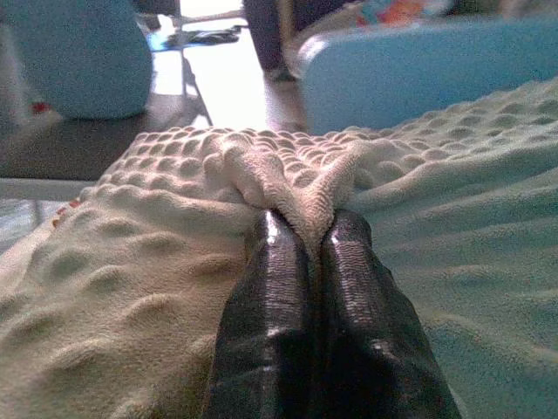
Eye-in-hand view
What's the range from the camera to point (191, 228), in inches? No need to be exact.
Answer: 5 inches
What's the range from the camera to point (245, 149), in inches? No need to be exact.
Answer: 5 inches
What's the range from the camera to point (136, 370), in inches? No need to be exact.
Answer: 3 inches
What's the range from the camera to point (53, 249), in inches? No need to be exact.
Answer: 4 inches
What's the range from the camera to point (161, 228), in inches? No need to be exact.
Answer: 5 inches
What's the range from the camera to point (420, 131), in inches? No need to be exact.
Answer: 8 inches
